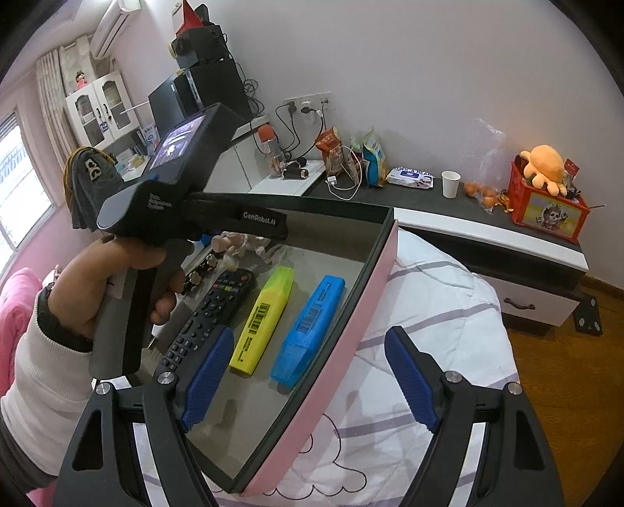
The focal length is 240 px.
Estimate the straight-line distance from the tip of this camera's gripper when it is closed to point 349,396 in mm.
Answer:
64

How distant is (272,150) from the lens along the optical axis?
0.990m

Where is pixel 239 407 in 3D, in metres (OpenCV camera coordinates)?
(-0.053, 0.108, 0.158)

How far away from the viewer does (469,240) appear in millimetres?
633

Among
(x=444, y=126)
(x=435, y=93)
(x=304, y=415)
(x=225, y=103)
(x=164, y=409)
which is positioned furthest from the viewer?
(x=225, y=103)

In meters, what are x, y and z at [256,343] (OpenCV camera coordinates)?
(-0.041, 0.060, 0.181)

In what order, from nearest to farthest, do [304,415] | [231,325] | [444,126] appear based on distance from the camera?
[304,415]
[231,325]
[444,126]

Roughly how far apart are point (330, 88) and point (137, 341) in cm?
107.3

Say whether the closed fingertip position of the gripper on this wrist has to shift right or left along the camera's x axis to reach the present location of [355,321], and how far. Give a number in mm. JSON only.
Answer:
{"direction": "right", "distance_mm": 30}

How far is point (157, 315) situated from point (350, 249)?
0.182 meters

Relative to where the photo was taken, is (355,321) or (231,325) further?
(231,325)

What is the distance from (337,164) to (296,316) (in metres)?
0.950

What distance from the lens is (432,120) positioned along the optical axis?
0.702 metres

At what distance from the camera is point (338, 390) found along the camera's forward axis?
155mm

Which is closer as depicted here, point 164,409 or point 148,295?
point 164,409

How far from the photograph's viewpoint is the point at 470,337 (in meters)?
0.150

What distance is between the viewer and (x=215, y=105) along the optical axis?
0.139 m

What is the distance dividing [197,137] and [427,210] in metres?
0.783

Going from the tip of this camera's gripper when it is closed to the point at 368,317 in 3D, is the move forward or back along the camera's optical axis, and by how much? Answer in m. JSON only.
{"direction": "forward", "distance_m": 0.051}

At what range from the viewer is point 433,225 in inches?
27.02

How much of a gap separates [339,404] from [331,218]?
16.7 cm

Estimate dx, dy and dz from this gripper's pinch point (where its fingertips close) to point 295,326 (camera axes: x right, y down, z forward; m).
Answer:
(-0.011, 0.009, 0.052)

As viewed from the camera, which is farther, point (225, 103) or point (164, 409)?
point (225, 103)

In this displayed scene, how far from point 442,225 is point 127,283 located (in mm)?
788

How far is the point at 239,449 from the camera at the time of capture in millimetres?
133

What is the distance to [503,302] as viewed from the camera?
26.81 inches

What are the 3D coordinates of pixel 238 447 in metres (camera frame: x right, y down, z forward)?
(-0.051, 0.131, 0.134)
